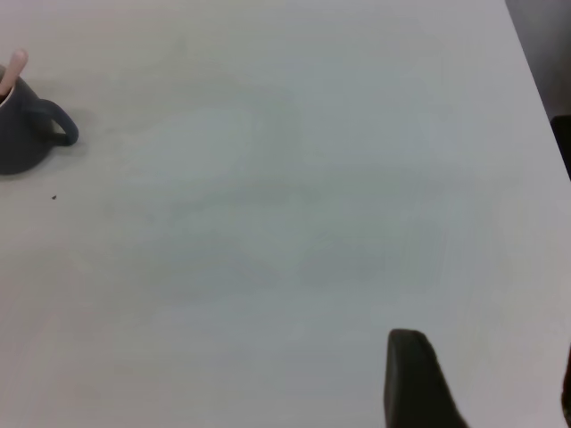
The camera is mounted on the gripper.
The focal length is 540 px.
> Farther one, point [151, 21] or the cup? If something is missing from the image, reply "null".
Point [151, 21].
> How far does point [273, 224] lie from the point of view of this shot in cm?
54.5 centimeters.
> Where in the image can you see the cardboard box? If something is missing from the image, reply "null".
null
